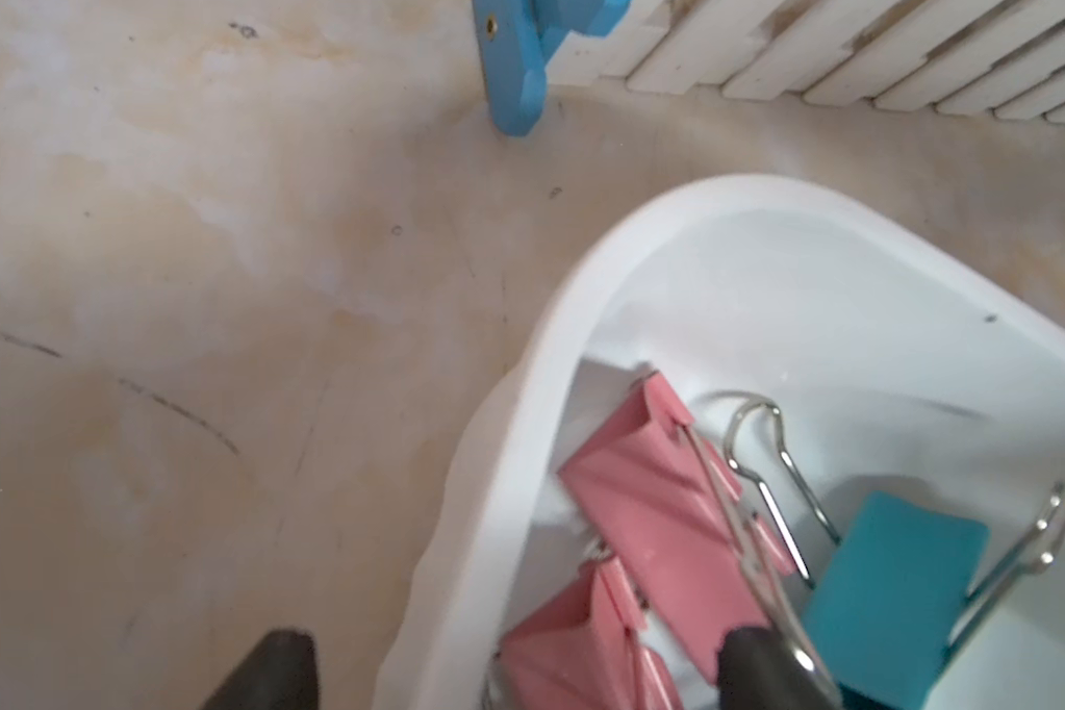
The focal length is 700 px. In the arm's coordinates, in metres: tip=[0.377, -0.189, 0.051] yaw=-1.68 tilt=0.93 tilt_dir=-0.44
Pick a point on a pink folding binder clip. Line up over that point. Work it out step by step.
Pink folding binder clip: pixel (587, 679)
Where the gripper would land: (420, 648)
Gap right in the image ≈ 0.026 m
Gap up in the image ≈ -0.004 m
Image right, in the arm's axes = (cos(yaw), sin(yaw)) = (cos(-1.68), sin(-1.68)) = (-0.109, -0.994)
Image up, in the arm's axes = (-sin(yaw), cos(yaw)) = (0.994, -0.109)
Move = gap right · image right + gap up · image up = 0.026 · (-0.109, -0.994) + (-0.004) · (0.994, -0.109) = (-0.007, -0.025) m
New position = tip + move = (0.377, -0.189) + (-0.007, -0.025) = (0.370, -0.214) m
Distance to move = √((-0.007)² + (-0.025)²) = 0.026 m
Lined up before the move (within 0.02 m)? 0.026 ≥ 0.02, so no
